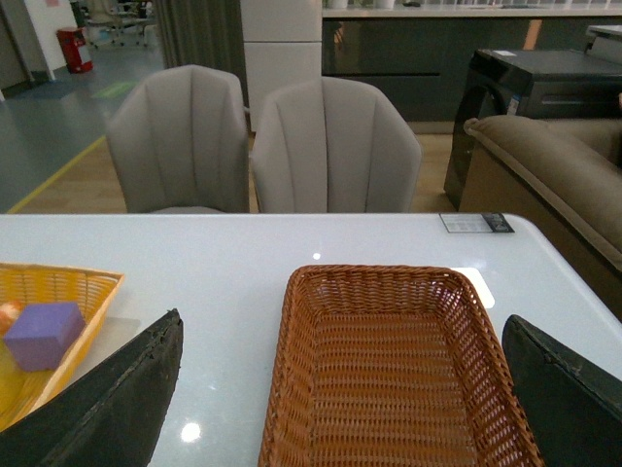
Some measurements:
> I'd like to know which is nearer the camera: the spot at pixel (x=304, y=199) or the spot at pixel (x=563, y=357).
spot at pixel (x=563, y=357)
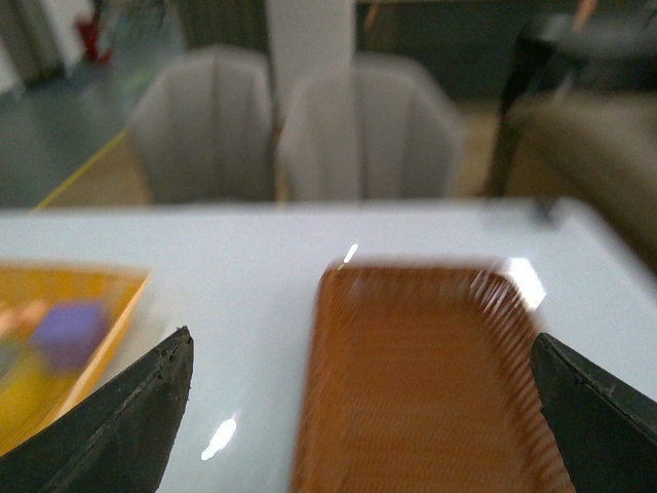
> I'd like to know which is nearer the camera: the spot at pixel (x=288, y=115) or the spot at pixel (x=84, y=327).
spot at pixel (x=84, y=327)
